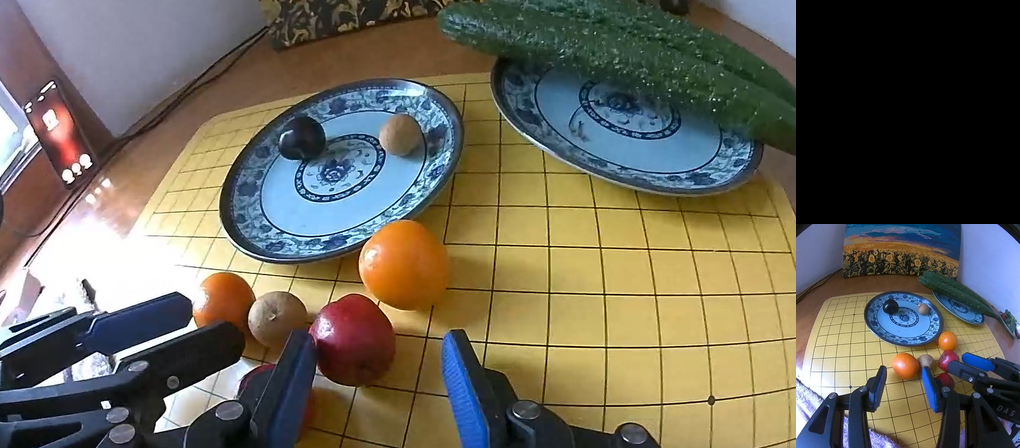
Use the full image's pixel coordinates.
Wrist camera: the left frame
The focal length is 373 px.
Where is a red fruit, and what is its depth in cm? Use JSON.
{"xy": [353, 338], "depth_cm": 11.9}
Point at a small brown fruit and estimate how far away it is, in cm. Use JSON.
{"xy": [400, 133], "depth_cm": 18.7}
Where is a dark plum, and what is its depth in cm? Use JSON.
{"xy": [301, 137], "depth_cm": 21.0}
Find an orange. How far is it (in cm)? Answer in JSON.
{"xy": [404, 263], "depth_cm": 13.1}
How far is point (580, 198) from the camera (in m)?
0.157
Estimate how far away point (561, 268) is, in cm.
14.1
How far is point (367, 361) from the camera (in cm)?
12.0
